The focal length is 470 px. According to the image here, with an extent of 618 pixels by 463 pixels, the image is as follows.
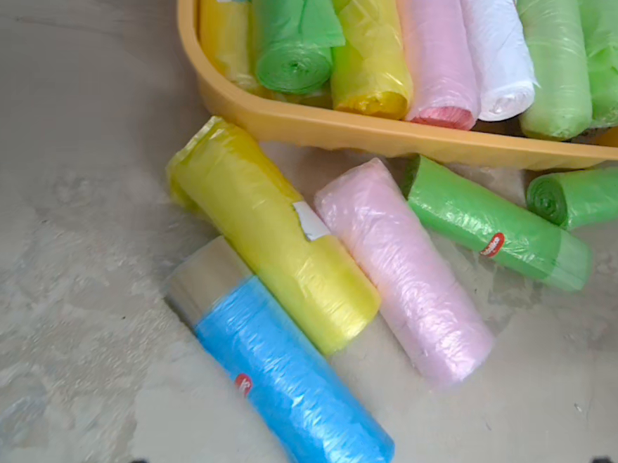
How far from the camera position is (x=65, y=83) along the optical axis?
301 mm

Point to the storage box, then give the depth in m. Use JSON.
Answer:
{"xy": [420, 145], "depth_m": 0.280}

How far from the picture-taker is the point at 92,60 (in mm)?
309

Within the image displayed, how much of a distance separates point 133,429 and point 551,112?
0.30 meters

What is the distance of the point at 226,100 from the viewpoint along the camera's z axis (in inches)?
9.85

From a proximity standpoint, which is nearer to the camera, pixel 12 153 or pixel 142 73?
pixel 12 153

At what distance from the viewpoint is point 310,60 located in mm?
258

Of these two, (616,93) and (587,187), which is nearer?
(616,93)

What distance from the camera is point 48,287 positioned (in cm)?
26.9

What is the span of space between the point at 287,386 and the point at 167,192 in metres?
0.13

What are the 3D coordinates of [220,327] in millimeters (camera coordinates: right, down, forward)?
(-42, 44, 245)

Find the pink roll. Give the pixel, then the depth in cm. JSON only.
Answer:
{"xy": [406, 270], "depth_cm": 27.1}

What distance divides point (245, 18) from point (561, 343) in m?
0.30

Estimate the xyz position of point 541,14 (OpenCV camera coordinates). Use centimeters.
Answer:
(16.1, -14.1, 30.2)

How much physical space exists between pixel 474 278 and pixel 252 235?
0.17m

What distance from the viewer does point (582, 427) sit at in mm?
318

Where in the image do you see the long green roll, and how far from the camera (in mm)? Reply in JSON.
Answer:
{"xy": [492, 224], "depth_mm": 300}

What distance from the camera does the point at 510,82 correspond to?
0.901 feet

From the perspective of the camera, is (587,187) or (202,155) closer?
(202,155)

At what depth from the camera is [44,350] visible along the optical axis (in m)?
0.26
